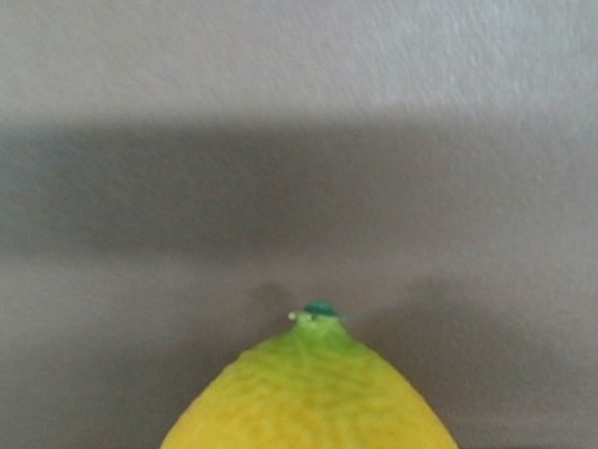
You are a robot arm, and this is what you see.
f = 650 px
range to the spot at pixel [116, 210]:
144mm
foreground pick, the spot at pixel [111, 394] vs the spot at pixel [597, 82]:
The spot at pixel [597, 82]
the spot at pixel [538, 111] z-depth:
130mm
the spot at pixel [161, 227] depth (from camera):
143mm
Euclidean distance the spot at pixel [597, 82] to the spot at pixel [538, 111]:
13mm
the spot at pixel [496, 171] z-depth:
133mm
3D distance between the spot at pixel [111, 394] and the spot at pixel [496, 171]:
99mm
